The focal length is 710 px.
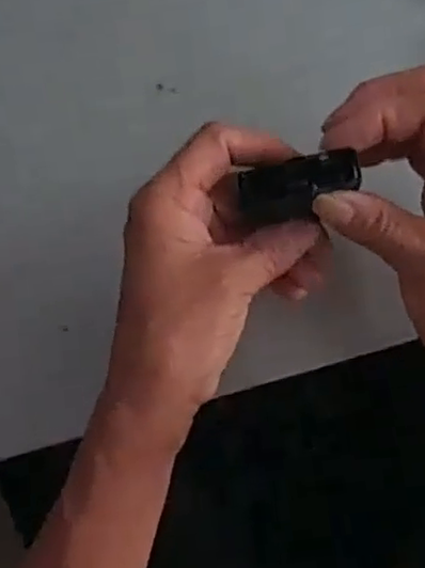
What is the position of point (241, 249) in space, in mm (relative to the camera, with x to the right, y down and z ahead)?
(12, -14, 288)

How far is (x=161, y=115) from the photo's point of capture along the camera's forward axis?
0.388 meters

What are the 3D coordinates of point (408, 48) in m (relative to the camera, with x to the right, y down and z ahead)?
(0.102, -0.123, 0.366)

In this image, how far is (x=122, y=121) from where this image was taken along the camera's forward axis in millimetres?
388

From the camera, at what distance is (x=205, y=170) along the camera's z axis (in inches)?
11.47

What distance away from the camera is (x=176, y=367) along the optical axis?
10.85 inches

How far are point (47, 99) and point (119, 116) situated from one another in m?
0.040

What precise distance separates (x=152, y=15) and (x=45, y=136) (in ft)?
0.292

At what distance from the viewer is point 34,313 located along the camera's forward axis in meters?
0.385

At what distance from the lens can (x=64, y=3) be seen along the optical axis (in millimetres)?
391

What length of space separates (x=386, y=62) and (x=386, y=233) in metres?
0.130

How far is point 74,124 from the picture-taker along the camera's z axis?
387 mm

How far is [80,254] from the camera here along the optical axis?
0.389 metres

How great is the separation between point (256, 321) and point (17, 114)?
0.563 ft

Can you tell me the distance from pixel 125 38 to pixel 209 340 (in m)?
0.197

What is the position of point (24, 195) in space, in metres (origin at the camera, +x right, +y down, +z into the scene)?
(-0.101, -0.048, 0.385)

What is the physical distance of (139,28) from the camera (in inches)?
15.32
